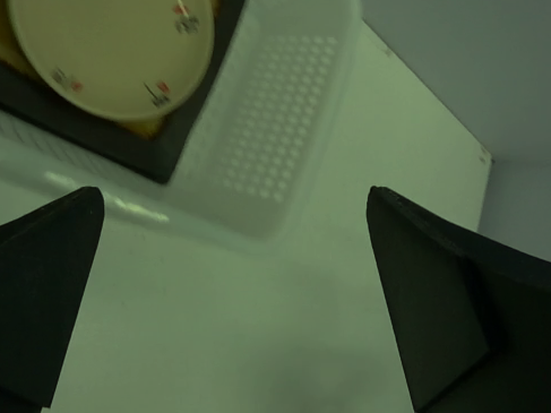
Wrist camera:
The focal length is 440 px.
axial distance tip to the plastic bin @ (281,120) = 192 mm
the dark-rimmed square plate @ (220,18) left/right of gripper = left
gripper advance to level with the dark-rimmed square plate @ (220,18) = 247 mm
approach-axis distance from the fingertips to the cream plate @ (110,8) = 188 mm
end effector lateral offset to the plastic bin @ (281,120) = right 34 mm
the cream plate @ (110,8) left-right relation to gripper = left
